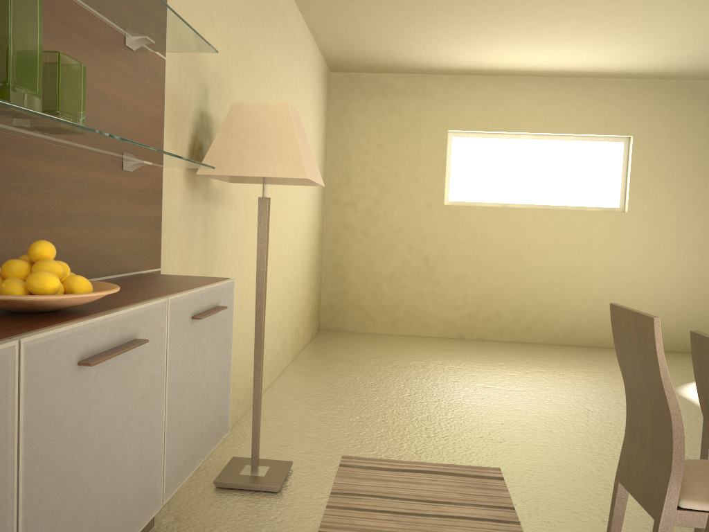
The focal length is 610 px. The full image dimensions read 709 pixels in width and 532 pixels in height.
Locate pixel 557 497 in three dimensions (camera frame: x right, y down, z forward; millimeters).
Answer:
(970, 1102, 2930)

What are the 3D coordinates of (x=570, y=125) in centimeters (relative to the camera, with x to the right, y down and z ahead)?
(241, -156, 684)

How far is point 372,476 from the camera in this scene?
3.07 metres

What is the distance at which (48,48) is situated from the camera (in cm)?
161

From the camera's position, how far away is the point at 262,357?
296cm

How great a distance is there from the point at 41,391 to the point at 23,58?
632mm

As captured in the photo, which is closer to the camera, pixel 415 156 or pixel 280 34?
pixel 280 34

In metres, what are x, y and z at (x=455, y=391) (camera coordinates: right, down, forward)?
(0.79, 0.97, 4.79)

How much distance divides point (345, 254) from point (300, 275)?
150cm

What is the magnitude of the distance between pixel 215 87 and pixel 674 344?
599 centimetres

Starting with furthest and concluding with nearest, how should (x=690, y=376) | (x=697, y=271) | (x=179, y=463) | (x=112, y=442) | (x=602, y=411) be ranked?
1. (x=697, y=271)
2. (x=690, y=376)
3. (x=602, y=411)
4. (x=179, y=463)
5. (x=112, y=442)

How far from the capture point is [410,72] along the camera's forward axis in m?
6.89

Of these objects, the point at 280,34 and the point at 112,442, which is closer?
the point at 112,442

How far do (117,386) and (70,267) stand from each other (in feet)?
1.88

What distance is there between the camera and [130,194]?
2.12 metres

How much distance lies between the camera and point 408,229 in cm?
707

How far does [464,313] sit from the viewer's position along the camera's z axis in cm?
707

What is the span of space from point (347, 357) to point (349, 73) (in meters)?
3.30

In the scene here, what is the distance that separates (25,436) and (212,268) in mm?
2159

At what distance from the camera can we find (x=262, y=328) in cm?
293

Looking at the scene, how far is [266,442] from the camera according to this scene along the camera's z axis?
11.4 ft

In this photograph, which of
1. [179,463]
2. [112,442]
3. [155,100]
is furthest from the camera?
[155,100]

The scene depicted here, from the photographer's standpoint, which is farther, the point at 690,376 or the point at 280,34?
the point at 690,376
